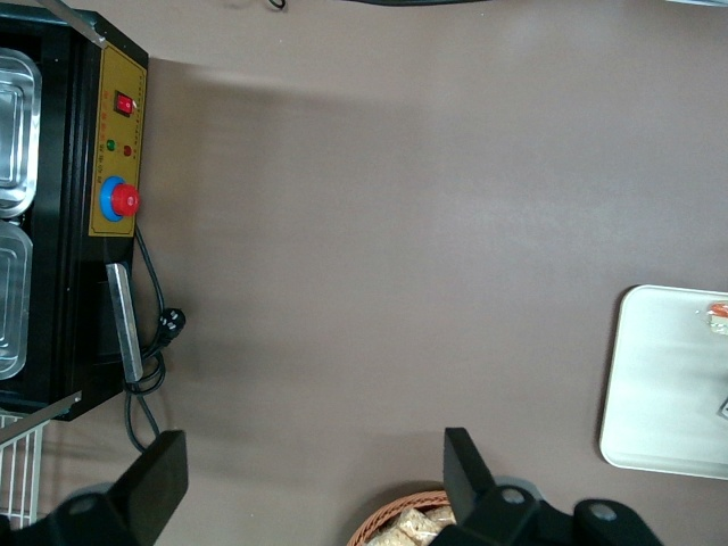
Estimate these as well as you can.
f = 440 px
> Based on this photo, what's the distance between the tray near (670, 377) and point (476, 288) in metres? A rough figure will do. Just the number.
0.29
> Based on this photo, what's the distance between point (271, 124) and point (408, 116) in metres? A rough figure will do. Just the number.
0.18
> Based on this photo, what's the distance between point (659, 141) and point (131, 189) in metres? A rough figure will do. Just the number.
0.67
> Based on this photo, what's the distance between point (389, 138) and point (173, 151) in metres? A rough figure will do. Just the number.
0.29
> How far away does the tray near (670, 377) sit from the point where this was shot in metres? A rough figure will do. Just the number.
0.60
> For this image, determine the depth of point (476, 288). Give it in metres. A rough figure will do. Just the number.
0.60
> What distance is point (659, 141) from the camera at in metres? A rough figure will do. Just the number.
0.58
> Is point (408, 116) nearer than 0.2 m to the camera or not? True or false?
false
